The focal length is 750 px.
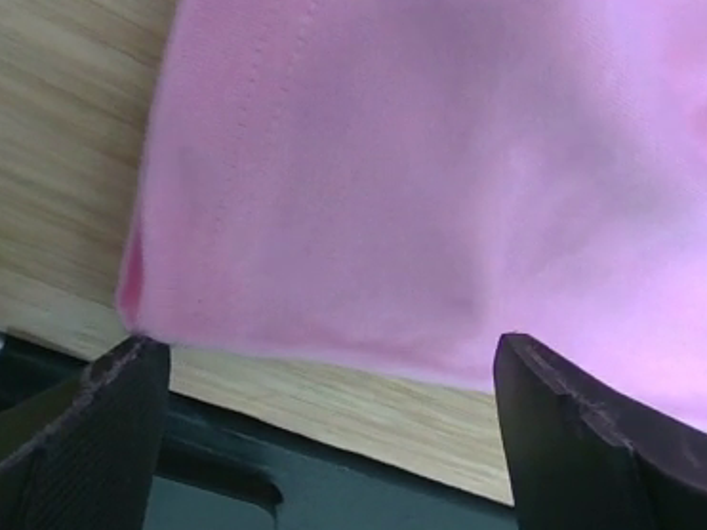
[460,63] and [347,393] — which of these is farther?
[347,393]

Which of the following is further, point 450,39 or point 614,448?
point 450,39

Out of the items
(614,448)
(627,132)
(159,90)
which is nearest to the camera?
(614,448)

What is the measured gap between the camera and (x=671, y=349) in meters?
0.178

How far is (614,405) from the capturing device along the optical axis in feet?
0.347

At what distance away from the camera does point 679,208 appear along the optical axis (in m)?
0.159

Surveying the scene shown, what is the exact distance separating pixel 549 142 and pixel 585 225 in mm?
22

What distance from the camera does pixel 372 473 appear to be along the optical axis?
178 millimetres

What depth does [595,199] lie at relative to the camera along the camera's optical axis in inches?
6.06

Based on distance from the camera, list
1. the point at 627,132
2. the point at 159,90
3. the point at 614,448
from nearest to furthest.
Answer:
the point at 614,448
the point at 159,90
the point at 627,132

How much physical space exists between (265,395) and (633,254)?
8.6 cm

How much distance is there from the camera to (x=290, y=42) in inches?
5.02

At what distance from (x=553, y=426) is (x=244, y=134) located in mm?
72

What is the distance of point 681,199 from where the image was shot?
0.518ft

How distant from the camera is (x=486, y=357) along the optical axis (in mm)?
169

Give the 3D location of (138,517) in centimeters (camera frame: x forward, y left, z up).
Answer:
(13.9, 4.0, -4.7)

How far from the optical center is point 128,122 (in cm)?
12.9

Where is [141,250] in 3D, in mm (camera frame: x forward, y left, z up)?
(141, 40, 3)

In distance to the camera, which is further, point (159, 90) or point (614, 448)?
point (159, 90)

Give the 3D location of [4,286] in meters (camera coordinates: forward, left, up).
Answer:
(0.139, 0.065, -0.004)

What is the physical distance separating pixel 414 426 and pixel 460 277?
40mm

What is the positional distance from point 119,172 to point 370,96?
4.7cm

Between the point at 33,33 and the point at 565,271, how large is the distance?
11.3cm
